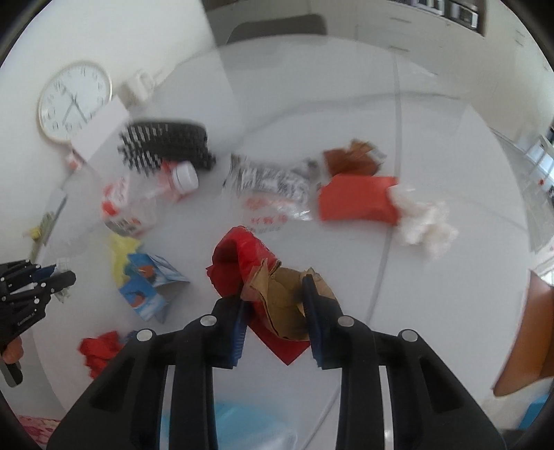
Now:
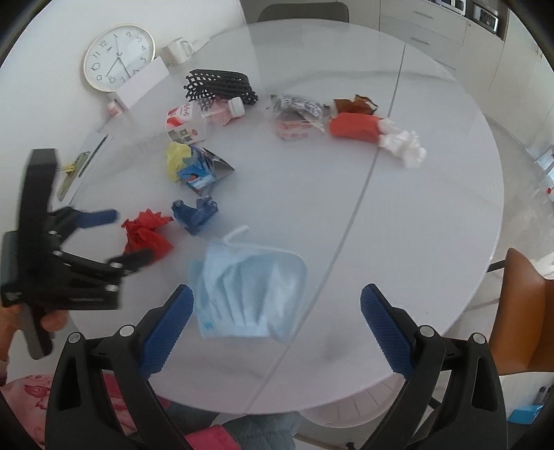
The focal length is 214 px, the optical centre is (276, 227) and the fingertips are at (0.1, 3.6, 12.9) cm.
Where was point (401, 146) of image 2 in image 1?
[425, 233]
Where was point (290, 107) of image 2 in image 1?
[255, 189]
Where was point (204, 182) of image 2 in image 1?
[152, 310]
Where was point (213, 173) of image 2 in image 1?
[162, 292]
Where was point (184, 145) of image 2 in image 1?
[128, 238]
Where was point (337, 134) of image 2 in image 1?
[329, 218]
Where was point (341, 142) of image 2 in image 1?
[337, 228]
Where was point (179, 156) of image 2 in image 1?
[124, 253]
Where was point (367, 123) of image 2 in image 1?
[373, 195]
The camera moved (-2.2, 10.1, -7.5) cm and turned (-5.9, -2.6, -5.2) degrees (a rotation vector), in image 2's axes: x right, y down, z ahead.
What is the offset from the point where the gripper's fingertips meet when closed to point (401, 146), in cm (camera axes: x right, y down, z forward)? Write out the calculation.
Match in image 1: (425, 233)
Lens distortion: too large to triangulate
Depth by eye ~ 21.8 cm
Right of the camera ~ 15.5 cm
Down from the camera ~ -10.1 cm
From the fingertips = (right, down, depth) - fingertips = (15.5, -10.1, 21.8) - (0.1, 3.6, 12.9) = (15.4, -13.7, 8.9) cm
Would the fingertips close on that exact spot? no
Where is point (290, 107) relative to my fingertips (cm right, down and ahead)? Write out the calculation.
Match in image 1: (255, 189)
Lens distortion: too large to triangulate
Depth by eye ~ 23.3 cm
Right of the camera ~ 1.7 cm
Down from the camera ~ -14.8 cm
From the fingertips = (right, down, depth) - fingertips = (1.7, -14.8, 23.3) - (0.1, 3.6, 12.9) = (1.6, -18.4, 10.4) cm
Would the fingertips close on that exact spot? no
